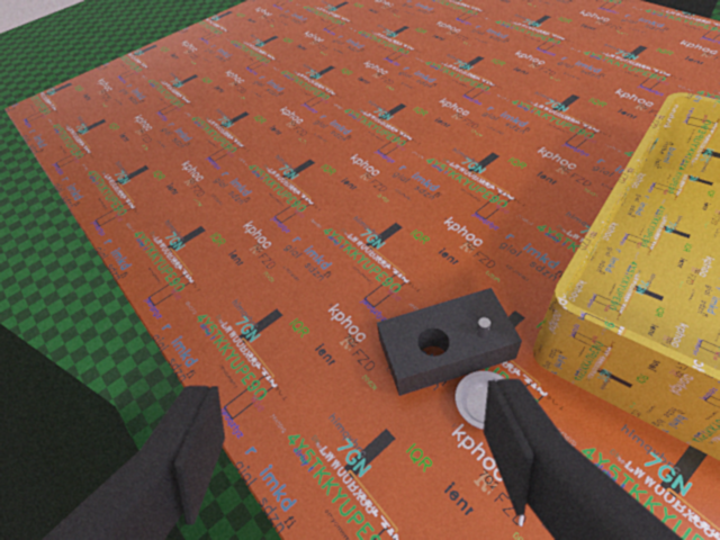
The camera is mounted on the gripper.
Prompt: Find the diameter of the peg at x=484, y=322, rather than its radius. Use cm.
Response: 1.0

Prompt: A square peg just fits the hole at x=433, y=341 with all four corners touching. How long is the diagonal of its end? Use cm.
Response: 3.0

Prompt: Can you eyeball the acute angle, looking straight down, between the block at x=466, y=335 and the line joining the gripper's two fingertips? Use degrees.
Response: 14

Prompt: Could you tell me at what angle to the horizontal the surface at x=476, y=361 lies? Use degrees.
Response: 90

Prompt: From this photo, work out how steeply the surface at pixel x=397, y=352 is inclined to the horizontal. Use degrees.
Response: 0

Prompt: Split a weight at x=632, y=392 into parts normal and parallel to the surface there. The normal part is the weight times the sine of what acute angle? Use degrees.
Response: 0

